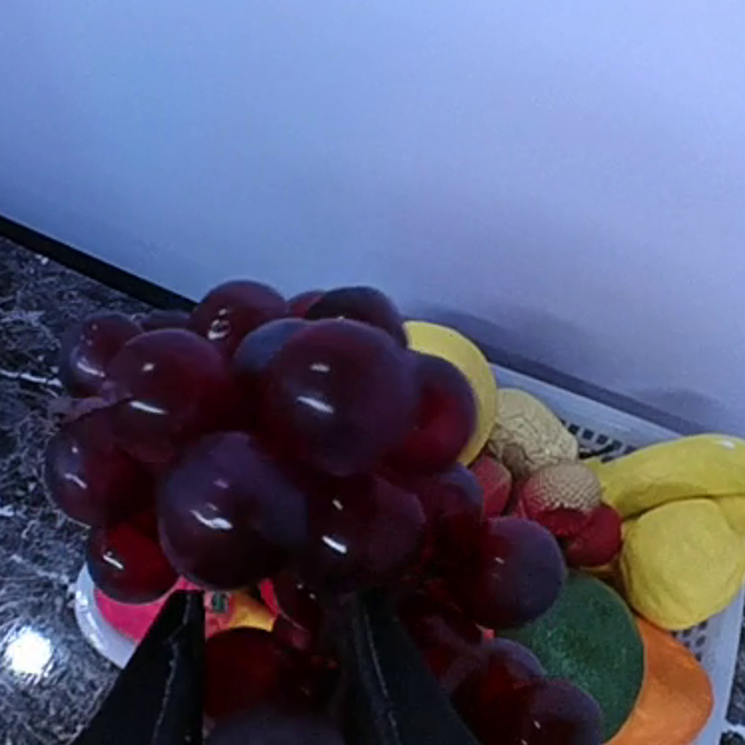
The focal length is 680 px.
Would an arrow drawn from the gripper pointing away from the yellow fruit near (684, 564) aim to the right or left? Left.
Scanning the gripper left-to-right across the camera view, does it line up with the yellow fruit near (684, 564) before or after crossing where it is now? After.
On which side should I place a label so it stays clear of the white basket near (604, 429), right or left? Left.
